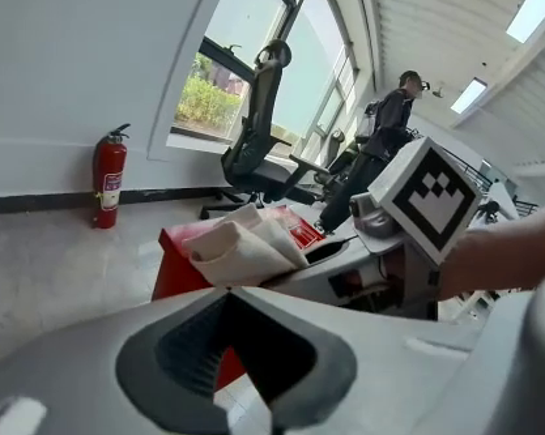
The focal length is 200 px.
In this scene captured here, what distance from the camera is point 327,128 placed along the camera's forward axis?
368.1cm

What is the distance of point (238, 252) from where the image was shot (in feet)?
0.548

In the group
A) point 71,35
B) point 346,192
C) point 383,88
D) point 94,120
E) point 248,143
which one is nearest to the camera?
point 71,35

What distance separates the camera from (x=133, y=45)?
0.494 meters

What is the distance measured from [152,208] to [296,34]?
2.172m

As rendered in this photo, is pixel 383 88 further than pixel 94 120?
Yes

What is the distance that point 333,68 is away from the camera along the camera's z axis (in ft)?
8.506

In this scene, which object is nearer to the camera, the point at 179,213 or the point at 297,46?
the point at 179,213

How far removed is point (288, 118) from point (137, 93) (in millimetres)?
2118

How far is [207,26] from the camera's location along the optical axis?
67.0 centimetres

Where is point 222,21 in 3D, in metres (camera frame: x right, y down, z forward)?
(-0.269, -1.351, 0.942)

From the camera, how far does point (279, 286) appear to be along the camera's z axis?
168 mm

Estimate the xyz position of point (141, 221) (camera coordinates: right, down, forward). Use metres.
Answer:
(-0.693, 0.038, 0.910)

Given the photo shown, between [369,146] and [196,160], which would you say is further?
[369,146]

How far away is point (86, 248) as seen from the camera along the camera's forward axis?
59.2 centimetres

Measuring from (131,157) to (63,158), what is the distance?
338 mm

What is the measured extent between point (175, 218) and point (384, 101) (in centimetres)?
194.4

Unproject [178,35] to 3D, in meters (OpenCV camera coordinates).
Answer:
(-0.393, -0.840, 0.609)

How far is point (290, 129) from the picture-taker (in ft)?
8.809

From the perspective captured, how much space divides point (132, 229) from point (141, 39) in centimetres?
90.4

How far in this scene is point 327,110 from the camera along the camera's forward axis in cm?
322.7

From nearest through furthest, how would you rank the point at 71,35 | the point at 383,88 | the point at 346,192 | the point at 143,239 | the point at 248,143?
1. the point at 71,35
2. the point at 143,239
3. the point at 248,143
4. the point at 346,192
5. the point at 383,88

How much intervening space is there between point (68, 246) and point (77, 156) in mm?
406
